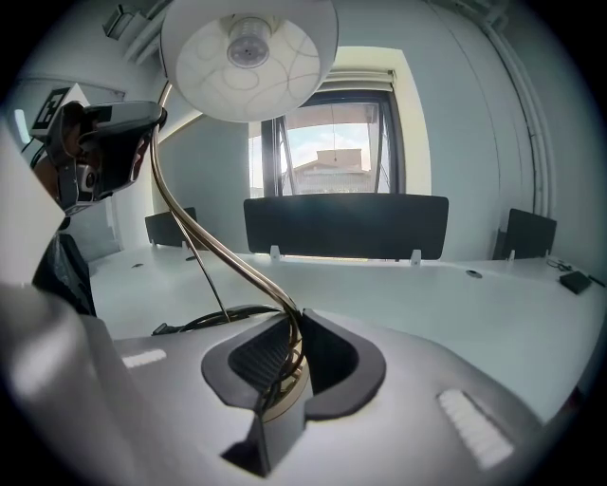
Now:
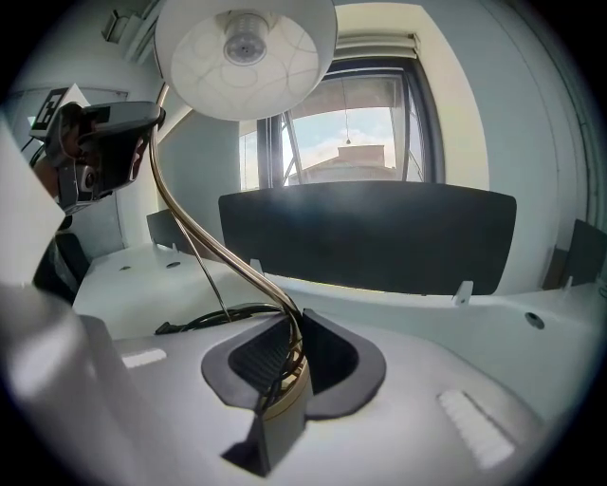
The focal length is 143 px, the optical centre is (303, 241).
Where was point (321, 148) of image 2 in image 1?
[313, 156]
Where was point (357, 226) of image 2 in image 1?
[345, 213]
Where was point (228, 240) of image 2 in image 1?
[250, 227]
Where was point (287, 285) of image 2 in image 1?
[300, 255]
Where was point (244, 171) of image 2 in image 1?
[250, 173]
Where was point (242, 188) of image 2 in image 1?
[250, 189]
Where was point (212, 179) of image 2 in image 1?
[220, 179]
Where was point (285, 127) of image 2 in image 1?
[280, 136]
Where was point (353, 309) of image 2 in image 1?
[346, 262]
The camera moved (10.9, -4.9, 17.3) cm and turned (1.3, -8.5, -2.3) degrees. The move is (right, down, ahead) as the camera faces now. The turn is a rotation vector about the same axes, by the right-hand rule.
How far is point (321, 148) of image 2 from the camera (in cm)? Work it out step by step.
Match in image 1: (313, 156)
Lens distortion: too large to triangulate
Depth ≈ 59.9 cm
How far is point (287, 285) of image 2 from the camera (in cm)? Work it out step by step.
Match in image 1: (300, 255)
Lens distortion: small
Without the rotation = (300, 255) rotated by (-1.3, 8.5, 2.3) degrees = (321, 259)
Parallax in x = 321 - 287 = 34 px
Pixels from centre = 321 - 303 = 18 px
Depth = (focal length × move right - pixels from centre × move ahead) / parallax = (143 × 10.9 - 18 × 17.3) / 34 = (1558.7 - 311.4) / 34 = 1247.3 / 34 = 36.7 cm
